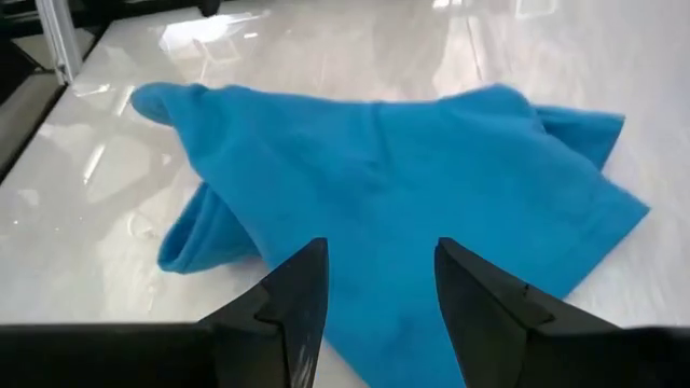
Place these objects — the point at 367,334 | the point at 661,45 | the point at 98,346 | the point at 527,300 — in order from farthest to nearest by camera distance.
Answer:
the point at 661,45 > the point at 367,334 > the point at 527,300 > the point at 98,346

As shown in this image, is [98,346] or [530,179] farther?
[530,179]

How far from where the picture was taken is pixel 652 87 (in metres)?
0.23

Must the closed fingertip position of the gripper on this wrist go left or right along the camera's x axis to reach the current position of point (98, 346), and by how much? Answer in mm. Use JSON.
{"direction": "left", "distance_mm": 36}

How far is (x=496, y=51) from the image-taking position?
28.4 centimetres

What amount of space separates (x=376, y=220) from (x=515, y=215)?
80 millimetres

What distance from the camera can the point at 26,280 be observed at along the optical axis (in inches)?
10.40

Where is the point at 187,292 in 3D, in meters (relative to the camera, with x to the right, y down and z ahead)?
(-0.106, 0.064, 0.230)

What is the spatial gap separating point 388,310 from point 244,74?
25.8 cm

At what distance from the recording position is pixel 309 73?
312mm

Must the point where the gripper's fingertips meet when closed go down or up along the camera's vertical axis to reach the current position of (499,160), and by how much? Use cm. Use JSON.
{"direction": "up", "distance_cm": 4.0}

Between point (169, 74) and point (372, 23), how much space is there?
0.693 feet

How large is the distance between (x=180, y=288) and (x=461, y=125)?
21.3 centimetres

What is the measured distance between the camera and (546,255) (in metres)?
0.19

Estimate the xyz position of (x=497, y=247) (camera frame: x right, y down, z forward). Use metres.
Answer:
(0.083, 0.029, 0.193)

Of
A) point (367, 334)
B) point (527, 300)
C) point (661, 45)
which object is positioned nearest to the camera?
point (527, 300)

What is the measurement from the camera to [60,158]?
1.076 feet

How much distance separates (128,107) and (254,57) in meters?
0.14

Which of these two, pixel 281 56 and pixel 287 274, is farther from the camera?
pixel 281 56

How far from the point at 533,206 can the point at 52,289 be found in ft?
1.10

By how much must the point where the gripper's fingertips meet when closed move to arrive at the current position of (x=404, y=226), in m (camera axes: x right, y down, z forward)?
(0.024, 0.000, 0.098)

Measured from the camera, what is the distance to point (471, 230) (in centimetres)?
20.1

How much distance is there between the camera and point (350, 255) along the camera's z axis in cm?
19.9

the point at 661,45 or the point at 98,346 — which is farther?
the point at 661,45

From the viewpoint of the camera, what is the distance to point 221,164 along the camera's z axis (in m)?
0.20

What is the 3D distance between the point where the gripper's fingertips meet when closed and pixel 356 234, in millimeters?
96

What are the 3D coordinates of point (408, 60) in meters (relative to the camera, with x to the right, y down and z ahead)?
(0.052, -0.115, 0.298)
